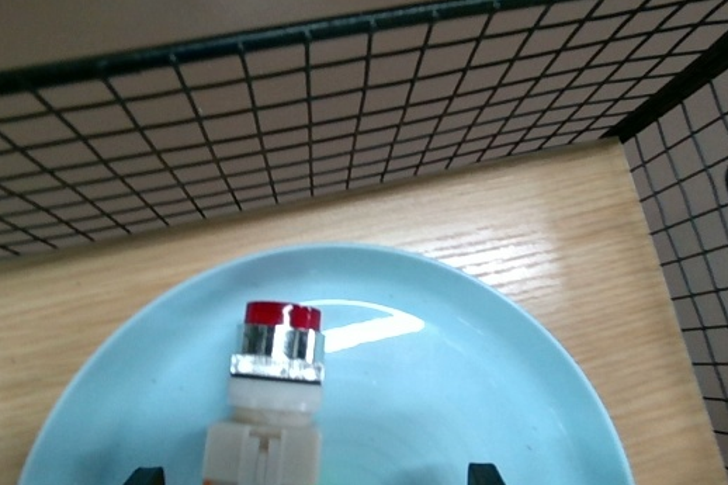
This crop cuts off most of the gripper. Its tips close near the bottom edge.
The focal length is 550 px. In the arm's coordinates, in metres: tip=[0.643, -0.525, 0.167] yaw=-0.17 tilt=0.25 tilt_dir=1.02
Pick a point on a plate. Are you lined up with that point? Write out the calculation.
Plate: at (447, 380)
Going straight down, the gripper lands at: (318, 480)
Offset right in the picture ≈ 0.045 m
Offset up in the picture ≈ 0.028 m
Picture right, in the arm's axes = (cos(yaw), sin(yaw)) = (cos(-0.17), sin(-0.17)) = (0.986, -0.169)
Picture up, in the arm's axes = (-sin(yaw), cos(yaw)) = (0.169, 0.986)
Move = offset right * picture right + offset up * picture up = 0.045 * (0.986, -0.169) + 0.028 * (0.169, 0.986) = (0.049, 0.020) m
New position = tip + move = (0.643, -0.525) + (0.049, 0.020) = (0.692, -0.505) m
Length of the move = sqrt(0.049^2 + 0.020^2) = 0.053 m
Lined up (within 0.02 m)? 0.053 >= 0.02, so no
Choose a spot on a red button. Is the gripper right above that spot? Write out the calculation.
Red button: at (271, 314)
Going straight down, the gripper lands at: (318, 480)
Offset right in the picture ≈ -0.014 m
Offset up in the picture ≈ 0.049 m
Picture right, in the arm's axes = (cos(yaw), sin(yaw)) = (cos(-0.17), sin(-0.17)) = (0.986, -0.169)
Picture up, in the arm's axes = (-sin(yaw), cos(yaw)) = (0.169, 0.986)
Move = offset right * picture right + offset up * picture up = -0.014 * (0.986, -0.169) + 0.049 * (0.169, 0.986) = (-0.006, 0.051) m
New position = tip + move = (0.643, -0.525) + (-0.006, 0.051) = (0.637, -0.474) m
Length of the move = sqrt((-0.006)^2 + 0.051^2) = 0.051 m
Lined up (within 0.02 m)? 0.051 >= 0.02, so no
